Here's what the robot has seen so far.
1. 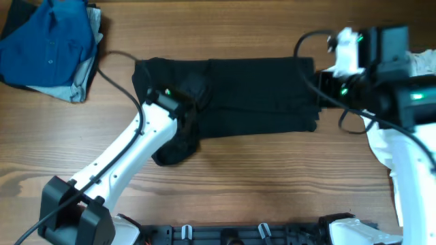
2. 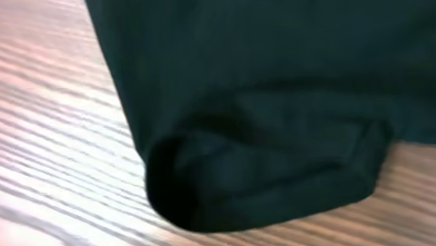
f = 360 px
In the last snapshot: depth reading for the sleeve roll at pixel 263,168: 20.3 cm
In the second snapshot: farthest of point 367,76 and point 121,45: point 121,45
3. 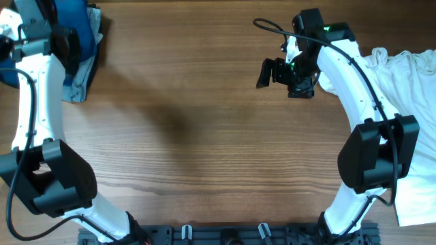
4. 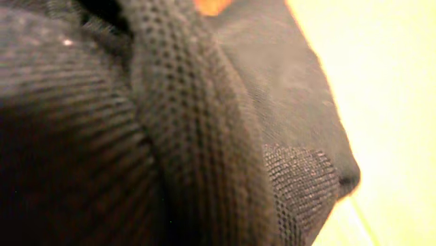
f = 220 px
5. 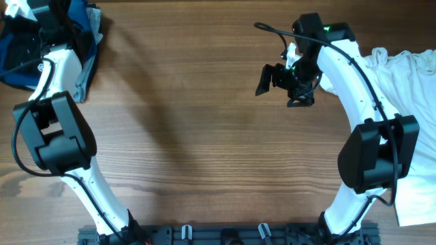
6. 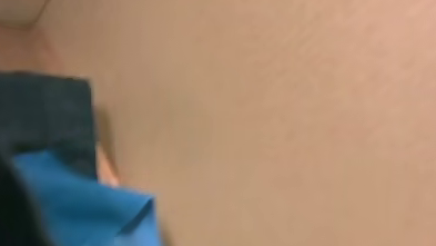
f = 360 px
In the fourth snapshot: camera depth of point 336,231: 36.3 cm
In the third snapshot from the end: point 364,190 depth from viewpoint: 37.1 cm
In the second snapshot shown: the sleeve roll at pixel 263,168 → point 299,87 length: 5.0 cm
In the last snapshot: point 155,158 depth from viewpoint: 32.3 cm
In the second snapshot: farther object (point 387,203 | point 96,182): point 96,182
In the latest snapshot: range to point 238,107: 25.9 cm
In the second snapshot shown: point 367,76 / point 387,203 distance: 7.4 cm
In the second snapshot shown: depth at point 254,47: 19.0 cm
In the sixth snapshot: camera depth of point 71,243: 21.7 cm
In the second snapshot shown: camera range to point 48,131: 23.8 cm
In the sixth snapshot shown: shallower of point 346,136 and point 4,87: point 346,136
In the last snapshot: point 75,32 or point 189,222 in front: point 189,222
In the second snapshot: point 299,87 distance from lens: 18.7 cm
